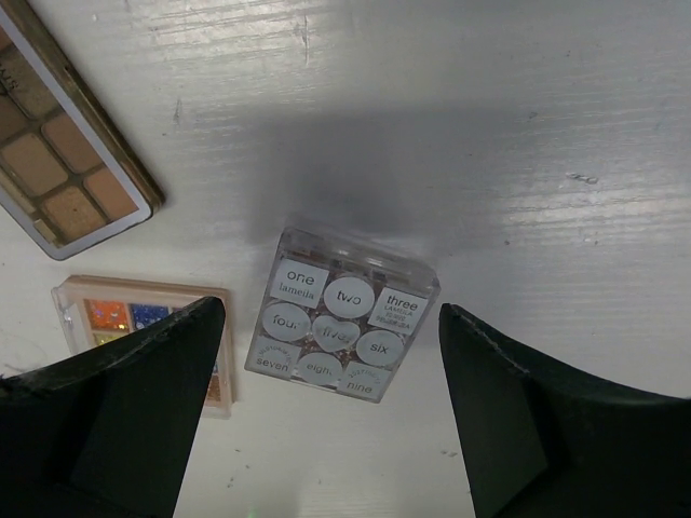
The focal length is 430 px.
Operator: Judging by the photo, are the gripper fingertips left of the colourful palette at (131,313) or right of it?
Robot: Right.
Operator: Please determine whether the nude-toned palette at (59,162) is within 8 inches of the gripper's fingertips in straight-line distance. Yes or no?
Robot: Yes.
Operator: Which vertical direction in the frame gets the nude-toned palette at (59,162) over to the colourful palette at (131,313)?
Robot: Down.
